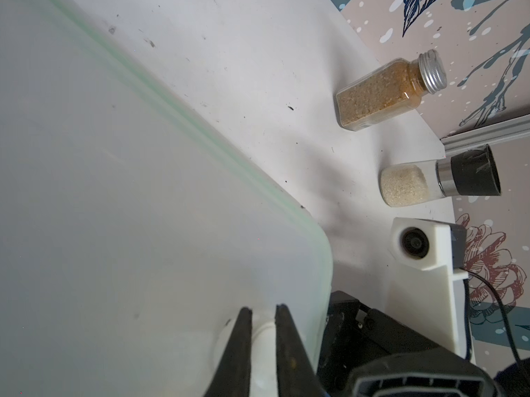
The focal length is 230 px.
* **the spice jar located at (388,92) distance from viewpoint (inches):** 10.7
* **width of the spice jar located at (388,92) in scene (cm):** 5.6
